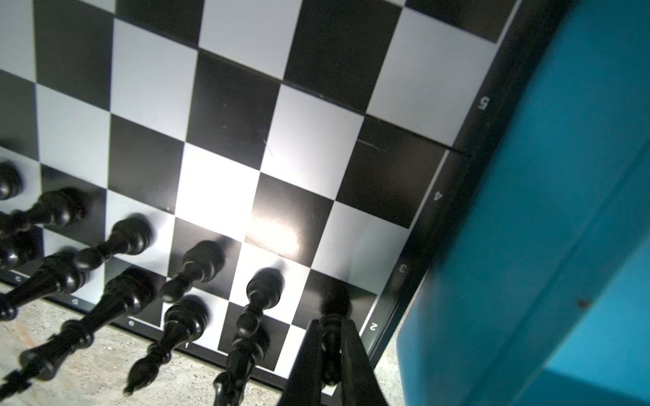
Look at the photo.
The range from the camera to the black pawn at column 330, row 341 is 9.3 cm.
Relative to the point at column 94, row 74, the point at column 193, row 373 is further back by 7.0 cm.
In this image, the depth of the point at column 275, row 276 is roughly 10.9 cm.
